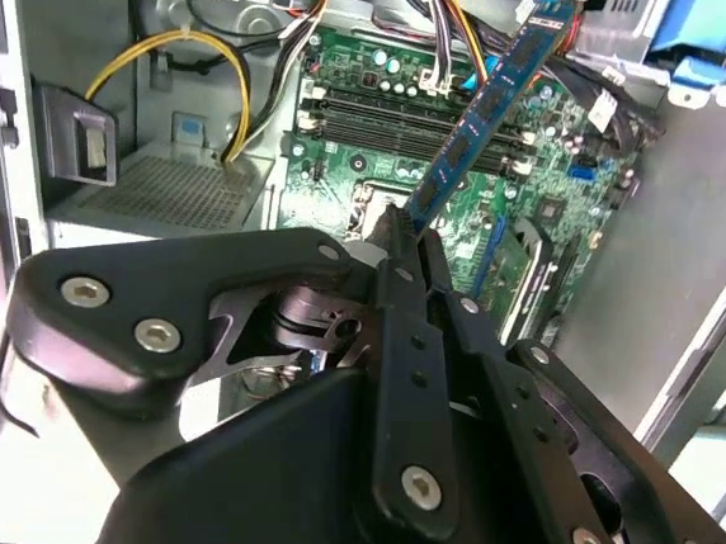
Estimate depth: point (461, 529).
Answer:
3 in.
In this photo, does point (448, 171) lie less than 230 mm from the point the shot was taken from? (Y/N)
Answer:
Y.
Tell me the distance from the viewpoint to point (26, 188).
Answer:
8 in.
